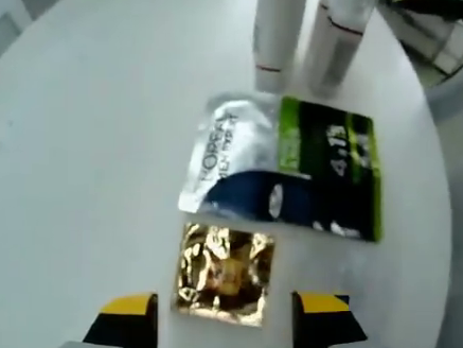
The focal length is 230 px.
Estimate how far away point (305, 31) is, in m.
0.229
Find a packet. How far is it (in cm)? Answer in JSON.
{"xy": [291, 160], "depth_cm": 16.4}
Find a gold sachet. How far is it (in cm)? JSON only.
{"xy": [225, 263], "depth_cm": 14.8}
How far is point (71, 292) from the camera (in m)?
0.145
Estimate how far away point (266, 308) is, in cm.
13.7
